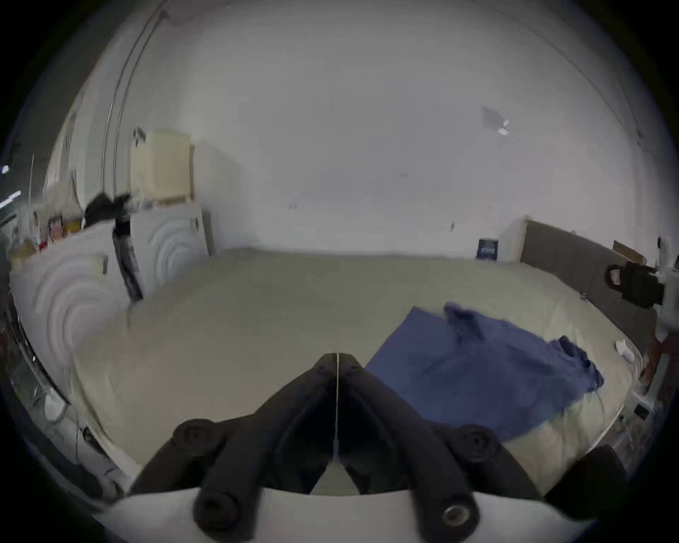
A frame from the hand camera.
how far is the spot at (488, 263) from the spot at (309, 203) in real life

45.4 in.

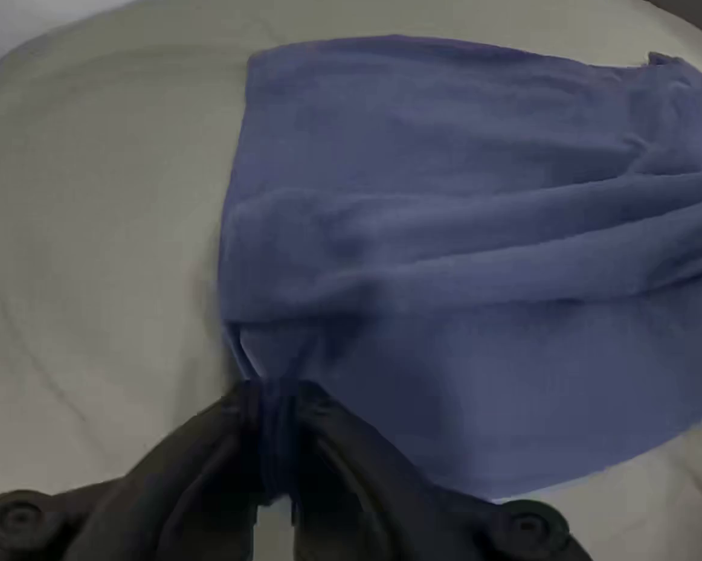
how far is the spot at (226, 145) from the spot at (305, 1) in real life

12.6 in.

